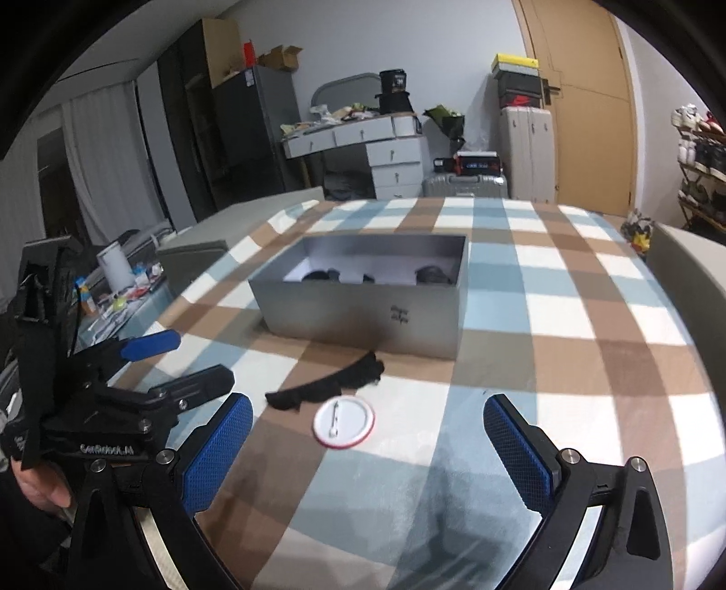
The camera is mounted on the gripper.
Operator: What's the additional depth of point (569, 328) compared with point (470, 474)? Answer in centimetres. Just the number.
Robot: 7.1
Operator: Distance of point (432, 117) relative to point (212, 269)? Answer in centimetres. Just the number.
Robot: 178.5
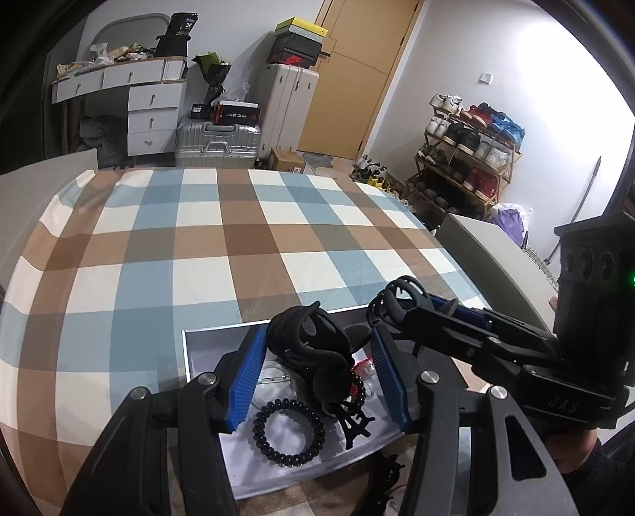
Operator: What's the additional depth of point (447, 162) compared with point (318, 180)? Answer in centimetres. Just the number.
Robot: 85.7
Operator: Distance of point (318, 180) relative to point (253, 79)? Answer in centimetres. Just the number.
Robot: 164.0
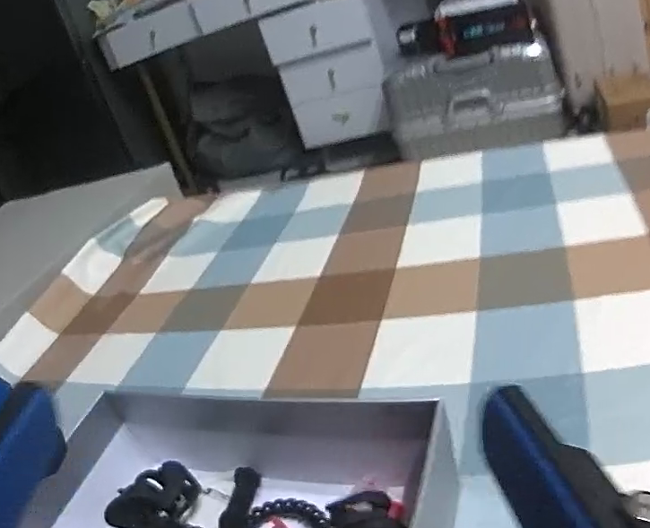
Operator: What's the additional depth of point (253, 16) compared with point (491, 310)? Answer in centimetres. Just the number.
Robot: 125.4
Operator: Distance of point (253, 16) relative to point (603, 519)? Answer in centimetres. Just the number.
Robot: 174.7
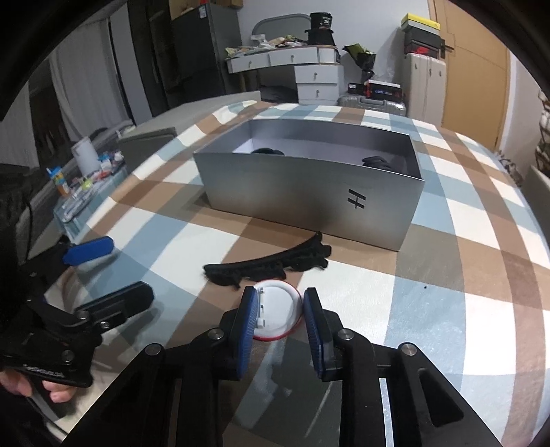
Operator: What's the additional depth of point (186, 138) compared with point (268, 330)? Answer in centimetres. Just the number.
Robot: 27.0
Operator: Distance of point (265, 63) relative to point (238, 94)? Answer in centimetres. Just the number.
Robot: 115.5
